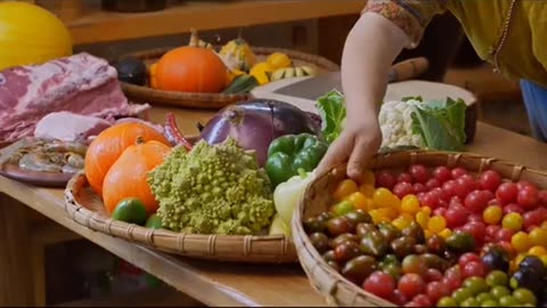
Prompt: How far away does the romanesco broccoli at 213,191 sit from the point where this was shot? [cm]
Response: 252.6 cm

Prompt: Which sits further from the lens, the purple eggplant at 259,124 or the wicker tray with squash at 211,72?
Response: the wicker tray with squash

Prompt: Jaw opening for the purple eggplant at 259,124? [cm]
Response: 10.2 cm

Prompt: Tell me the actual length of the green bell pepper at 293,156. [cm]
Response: 9.5 cm

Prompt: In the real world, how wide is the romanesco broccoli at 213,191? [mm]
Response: 177 mm

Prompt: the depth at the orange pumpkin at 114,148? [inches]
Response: 109.0 in

